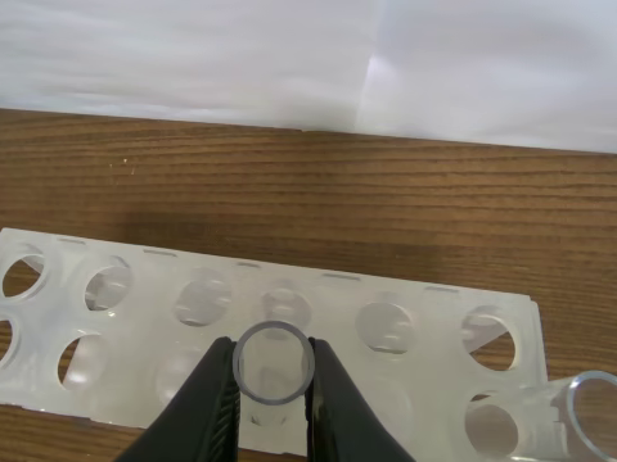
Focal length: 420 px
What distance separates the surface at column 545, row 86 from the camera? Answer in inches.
9.5 in.
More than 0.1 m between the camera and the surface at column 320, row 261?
Yes.
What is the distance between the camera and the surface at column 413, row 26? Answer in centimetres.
21.6 cm.
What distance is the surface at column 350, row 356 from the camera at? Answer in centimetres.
12.6 cm.
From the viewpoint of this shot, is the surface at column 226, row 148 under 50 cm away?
Yes.
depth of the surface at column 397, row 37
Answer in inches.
8.7 in.
